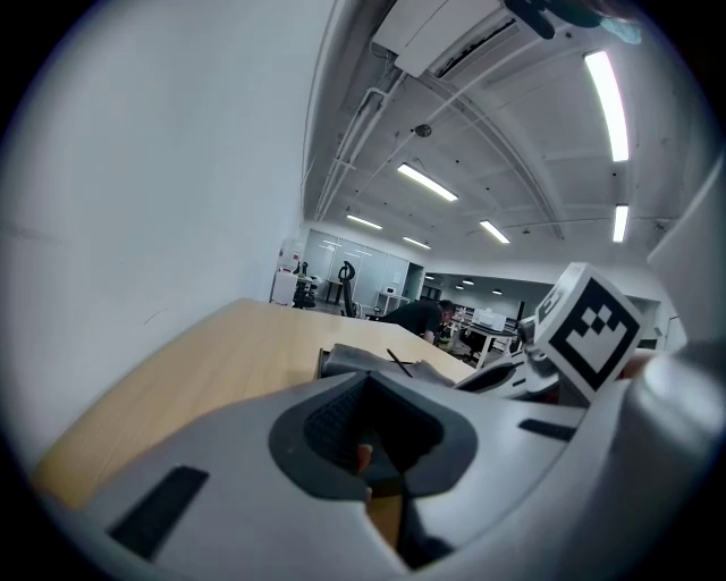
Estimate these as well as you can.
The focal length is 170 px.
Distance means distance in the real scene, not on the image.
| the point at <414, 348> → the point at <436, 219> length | 17 feet |
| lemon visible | NO |
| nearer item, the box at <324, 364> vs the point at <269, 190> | the box at <324, 364> |
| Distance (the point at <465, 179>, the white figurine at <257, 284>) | not found |
